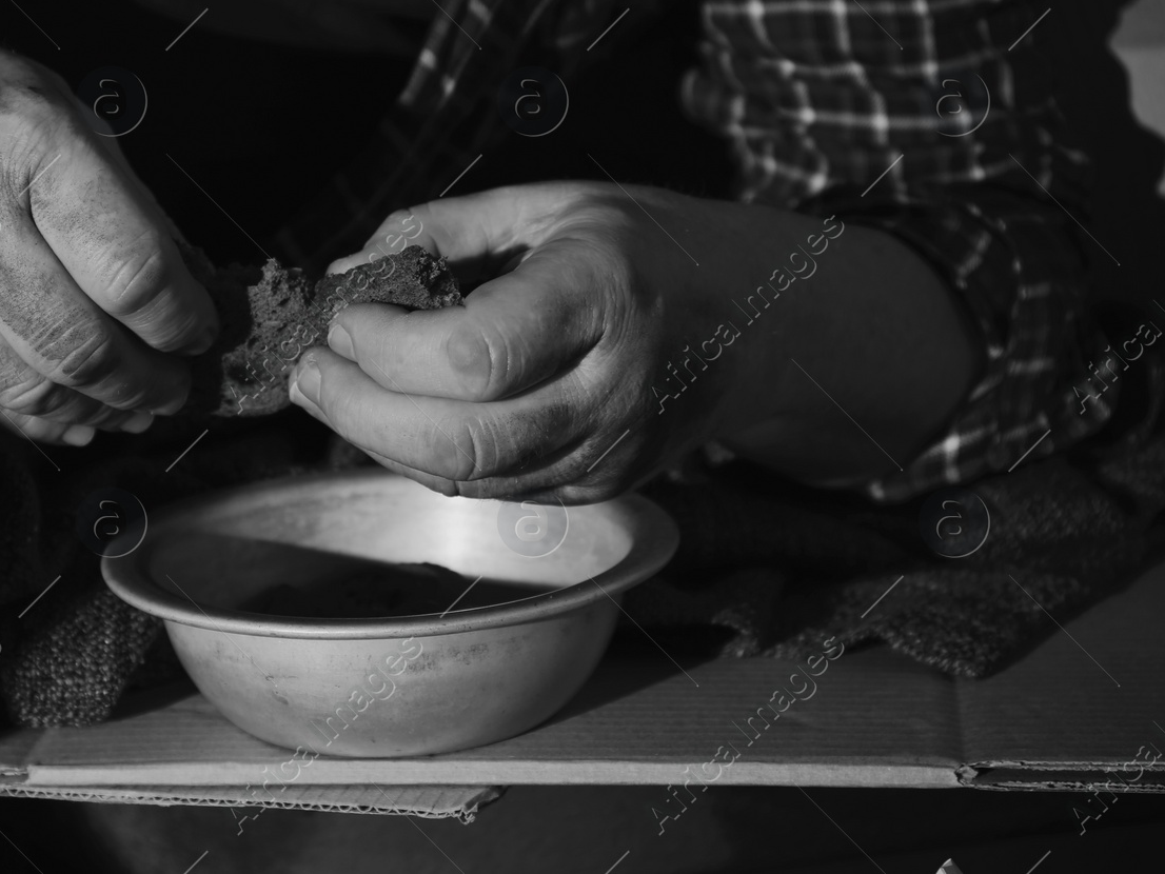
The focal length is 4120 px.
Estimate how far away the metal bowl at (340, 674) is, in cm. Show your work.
Edge pixels: (100, 569), (617, 620)
True span ≈ 13.2 cm
Span in pixels = √((617 − 100)² + (620 − 569)²) = 520 px
Distance from the camera = focal length × true span / span in pixels = 4120 × 13.2 / 520 = 104.6 cm
